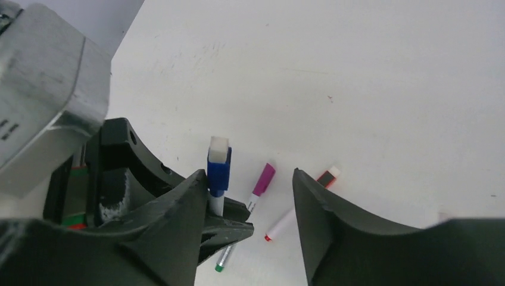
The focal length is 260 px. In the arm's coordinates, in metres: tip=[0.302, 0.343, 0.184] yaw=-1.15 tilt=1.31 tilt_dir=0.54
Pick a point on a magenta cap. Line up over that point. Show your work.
Magenta cap: pixel (268, 171)
Where the gripper would land: (310, 214)
Gap right in the image ≈ -0.045 m
Gap up in the image ≈ 0.054 m
Image right, in the arm's axes = (cos(yaw), sin(yaw)) = (cos(-1.15), sin(-1.15)) = (0.408, -0.913)
Image up, in the arm's axes = (-sin(yaw), cos(yaw)) = (0.913, 0.408)
Move = gap right · image right + gap up · image up = -0.045 · (0.408, -0.913) + 0.054 · (0.913, 0.408) = (0.031, 0.063) m
Target = tip + move = (0.302, 0.343) + (0.031, 0.063) = (0.333, 0.406) m
Distance to move = √(0.031² + 0.063²) = 0.070 m
Lined up before moving (within 0.02 m)? 0.070 ≥ 0.02, so no
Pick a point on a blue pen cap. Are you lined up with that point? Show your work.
Blue pen cap: pixel (218, 169)
Where the gripper would land: (310, 214)
Gap right in the image ≈ -0.011 m
Gap up in the image ≈ 0.000 m
Image right, in the arm's axes = (cos(yaw), sin(yaw)) = (cos(-1.15), sin(-1.15)) = (0.408, -0.913)
Image up, in the arm's axes = (-sin(yaw), cos(yaw)) = (0.913, 0.408)
Move = gap right · image right + gap up · image up = -0.011 · (0.408, -0.913) + 0.000 · (0.913, 0.408) = (-0.004, 0.010) m
Target = tip + move = (0.302, 0.343) + (-0.004, 0.010) = (0.298, 0.353) m
Distance to move = √((-0.004)² + 0.010²) = 0.011 m
Lined up (within 0.02 m)? 0.011 < 0.02, so yes
